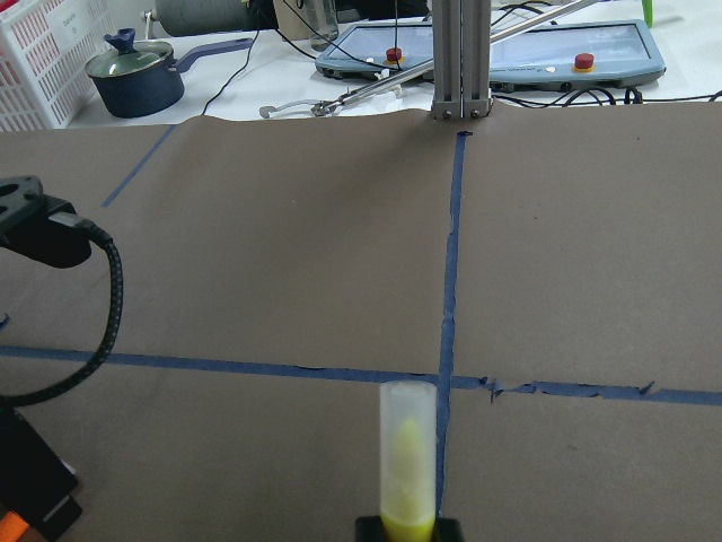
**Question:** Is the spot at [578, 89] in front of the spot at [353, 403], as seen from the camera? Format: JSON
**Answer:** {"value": false}

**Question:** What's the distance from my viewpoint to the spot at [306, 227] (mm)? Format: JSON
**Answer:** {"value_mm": 520}

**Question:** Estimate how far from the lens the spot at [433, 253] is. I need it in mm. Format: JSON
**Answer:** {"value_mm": 466}

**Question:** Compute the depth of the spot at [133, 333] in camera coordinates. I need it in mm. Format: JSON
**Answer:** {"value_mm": 443}

